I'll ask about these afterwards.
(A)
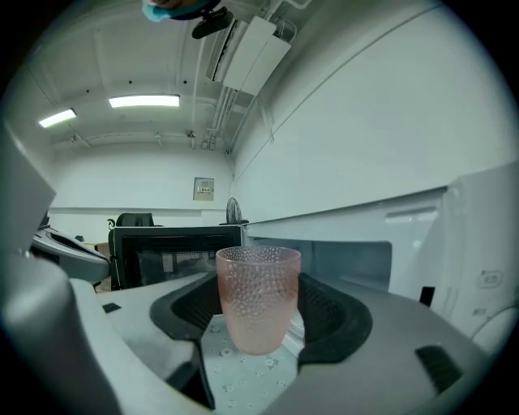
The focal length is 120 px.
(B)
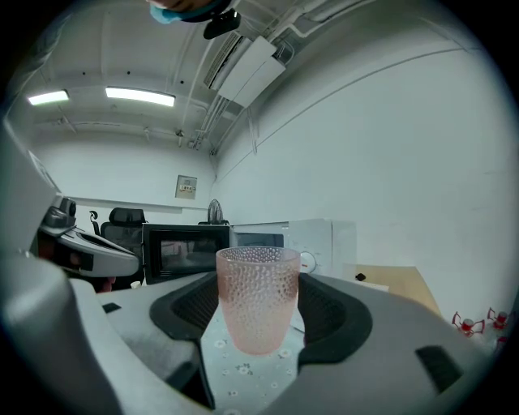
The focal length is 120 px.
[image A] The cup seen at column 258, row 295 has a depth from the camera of 0.07 meters.
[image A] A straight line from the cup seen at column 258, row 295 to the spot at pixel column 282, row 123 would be 1.54 meters long.
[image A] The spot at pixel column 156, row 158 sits 2.04 meters from the camera.
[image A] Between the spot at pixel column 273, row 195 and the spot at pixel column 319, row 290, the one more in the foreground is the spot at pixel column 319, row 290.
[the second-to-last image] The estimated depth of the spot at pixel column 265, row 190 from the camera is 1.51 meters.
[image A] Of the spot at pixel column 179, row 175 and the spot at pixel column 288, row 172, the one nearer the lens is the spot at pixel column 288, row 172.
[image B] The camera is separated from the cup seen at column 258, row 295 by 0.07 meters.
